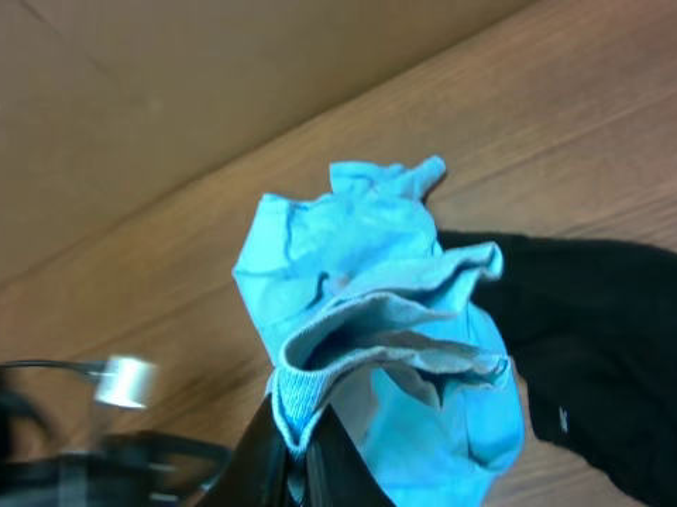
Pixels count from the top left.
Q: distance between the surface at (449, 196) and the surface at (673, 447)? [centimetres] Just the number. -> 28.0
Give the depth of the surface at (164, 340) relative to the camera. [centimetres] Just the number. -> 55.4
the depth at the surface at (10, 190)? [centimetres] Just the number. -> 49.6
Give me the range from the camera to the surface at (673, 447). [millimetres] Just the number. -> 361
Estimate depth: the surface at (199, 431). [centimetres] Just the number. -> 50.6
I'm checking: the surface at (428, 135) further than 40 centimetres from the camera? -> Yes
